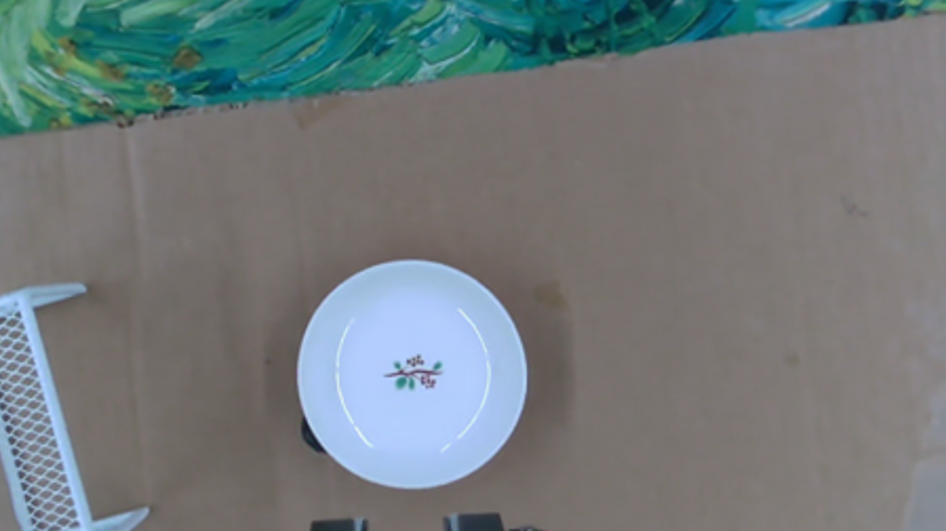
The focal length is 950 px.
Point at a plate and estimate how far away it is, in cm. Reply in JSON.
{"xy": [411, 365], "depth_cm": 43.4}
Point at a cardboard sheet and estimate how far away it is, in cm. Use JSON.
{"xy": [715, 203], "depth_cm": 43.2}
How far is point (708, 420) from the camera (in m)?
0.432
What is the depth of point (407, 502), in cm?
44.6
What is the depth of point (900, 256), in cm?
42.4
